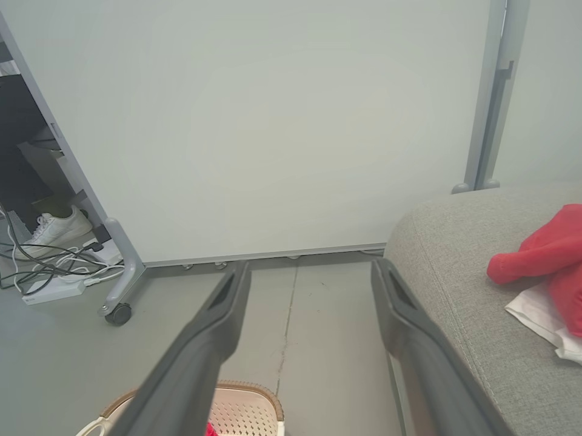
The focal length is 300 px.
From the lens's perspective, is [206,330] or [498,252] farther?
[498,252]

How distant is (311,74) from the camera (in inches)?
25.63

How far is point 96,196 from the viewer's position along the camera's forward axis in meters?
0.842

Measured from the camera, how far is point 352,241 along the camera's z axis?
0.859m

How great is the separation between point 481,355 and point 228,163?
2.177ft

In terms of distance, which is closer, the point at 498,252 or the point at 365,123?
the point at 498,252

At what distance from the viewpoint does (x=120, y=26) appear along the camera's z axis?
2.077 ft

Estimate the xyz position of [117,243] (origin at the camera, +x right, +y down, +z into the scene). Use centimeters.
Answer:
(-52.0, 7.8, 91.2)

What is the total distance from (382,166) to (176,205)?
55.5 centimetres

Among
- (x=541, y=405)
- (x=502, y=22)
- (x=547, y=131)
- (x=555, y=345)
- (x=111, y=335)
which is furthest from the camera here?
(x=111, y=335)

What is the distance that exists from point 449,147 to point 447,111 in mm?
85

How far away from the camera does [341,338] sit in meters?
0.686

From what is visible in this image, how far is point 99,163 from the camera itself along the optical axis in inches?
31.13

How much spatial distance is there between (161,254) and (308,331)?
52.1 cm

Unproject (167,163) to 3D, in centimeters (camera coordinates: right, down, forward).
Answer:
(-31.1, -13.5, 77.7)

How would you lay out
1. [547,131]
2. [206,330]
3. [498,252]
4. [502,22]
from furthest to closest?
1. [547,131]
2. [502,22]
3. [498,252]
4. [206,330]

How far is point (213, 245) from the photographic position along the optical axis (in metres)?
0.902

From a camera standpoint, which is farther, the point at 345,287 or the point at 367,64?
the point at 345,287

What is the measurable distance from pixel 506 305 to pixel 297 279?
0.661 meters

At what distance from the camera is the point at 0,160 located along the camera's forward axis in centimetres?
116.5

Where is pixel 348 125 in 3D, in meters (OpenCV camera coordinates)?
(0.132, -0.211, 0.697)

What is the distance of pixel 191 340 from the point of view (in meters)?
0.073

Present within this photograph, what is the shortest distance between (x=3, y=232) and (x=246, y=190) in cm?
120.9
